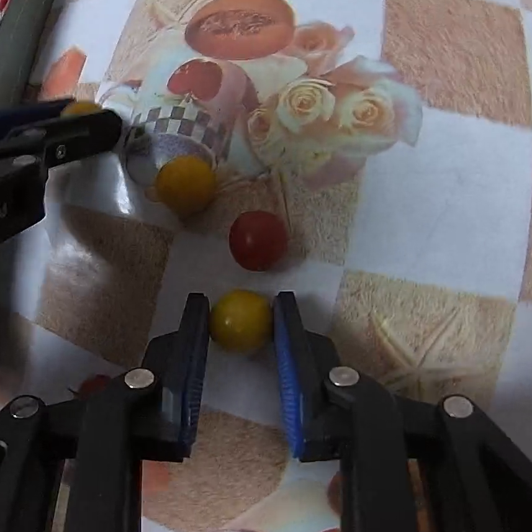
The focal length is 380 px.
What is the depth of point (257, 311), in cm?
11.8
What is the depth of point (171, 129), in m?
0.159
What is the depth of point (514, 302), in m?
0.104
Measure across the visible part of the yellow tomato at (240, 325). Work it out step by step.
Real span ≈ 2.1 cm
Edge pixels: (239, 352), (242, 289)
Apparent span = √((242 - 239)² + (352 - 289)²) = 63 px
